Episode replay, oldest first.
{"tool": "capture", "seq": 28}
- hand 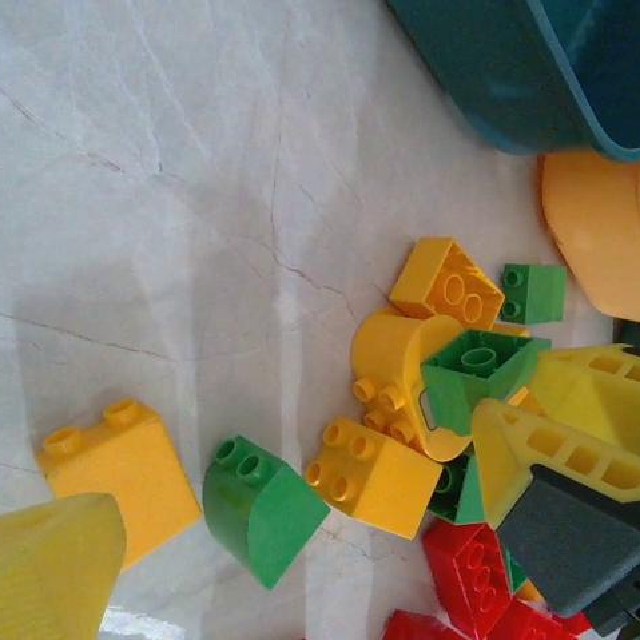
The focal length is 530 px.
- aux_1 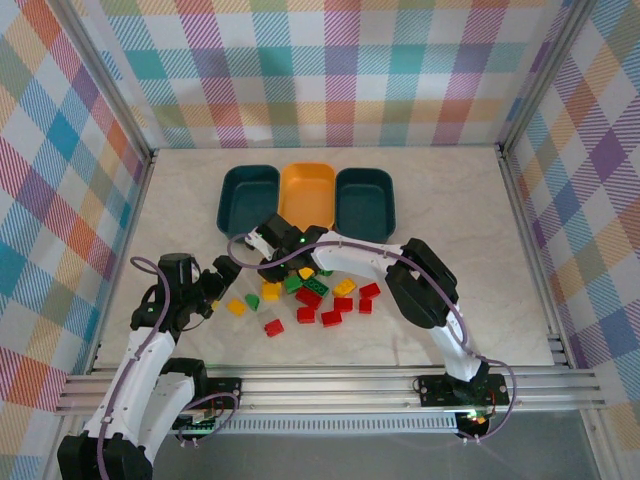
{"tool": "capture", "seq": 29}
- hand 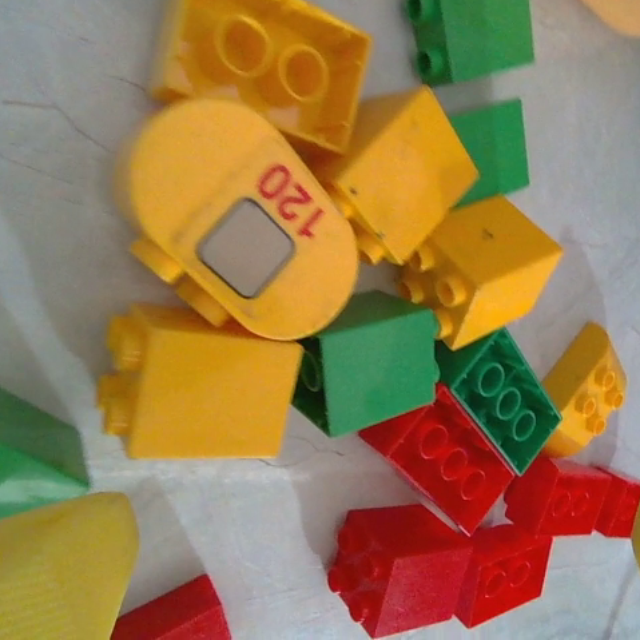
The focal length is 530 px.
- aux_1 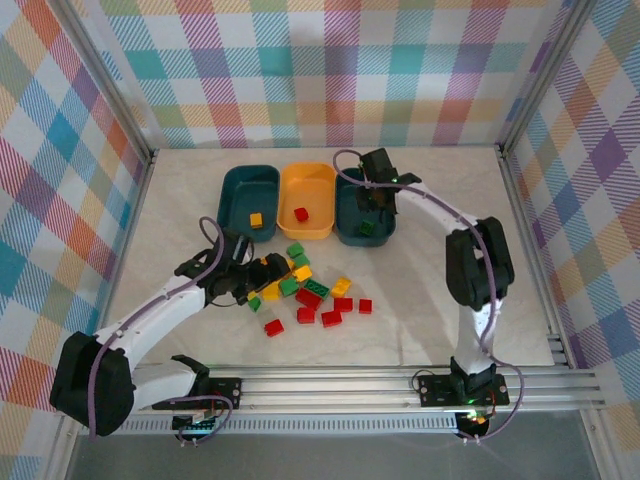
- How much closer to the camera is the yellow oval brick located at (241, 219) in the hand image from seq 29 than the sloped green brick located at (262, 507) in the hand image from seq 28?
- 3.7 cm
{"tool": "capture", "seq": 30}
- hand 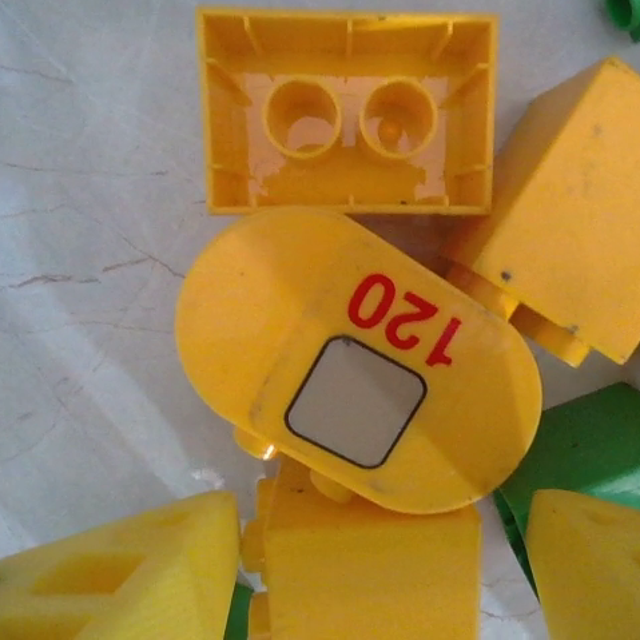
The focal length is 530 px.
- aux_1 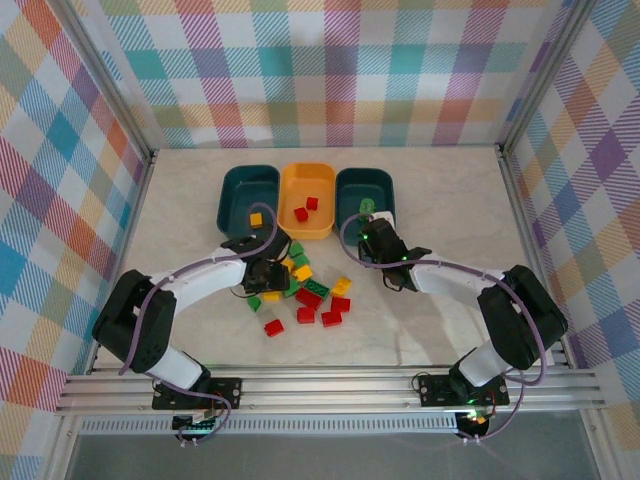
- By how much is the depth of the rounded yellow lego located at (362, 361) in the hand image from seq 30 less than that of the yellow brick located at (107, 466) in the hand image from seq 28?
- 5.8 cm
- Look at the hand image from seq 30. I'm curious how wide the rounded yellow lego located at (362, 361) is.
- 3.7 cm
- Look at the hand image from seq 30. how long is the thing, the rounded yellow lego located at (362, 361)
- 6.2 cm
